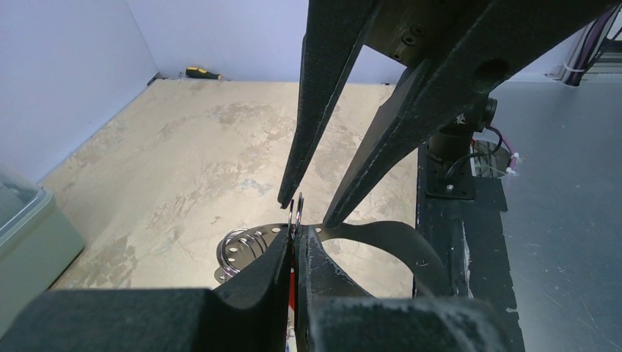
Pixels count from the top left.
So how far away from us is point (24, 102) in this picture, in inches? 23.8 inches
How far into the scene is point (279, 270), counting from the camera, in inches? 3.7 inches
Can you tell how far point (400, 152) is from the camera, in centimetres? 10.2 centimetres
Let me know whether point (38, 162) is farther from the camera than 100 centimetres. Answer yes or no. no
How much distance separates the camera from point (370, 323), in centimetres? 3.2 centimetres
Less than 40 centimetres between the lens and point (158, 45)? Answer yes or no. no
